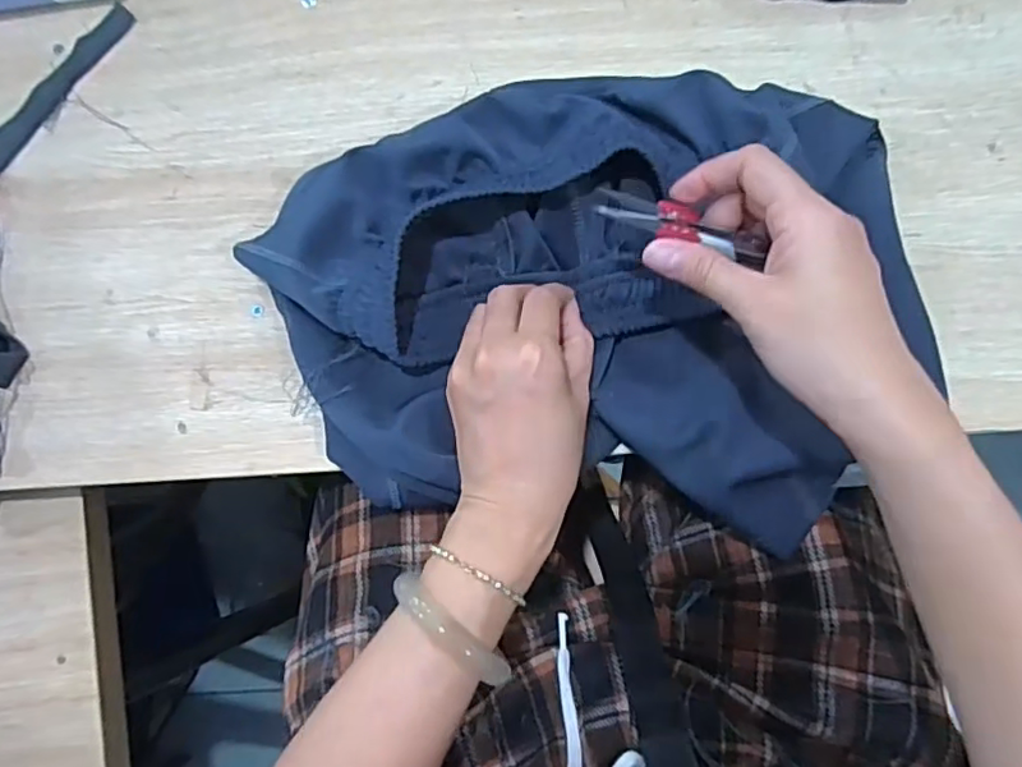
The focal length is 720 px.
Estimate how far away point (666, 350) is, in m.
0.372
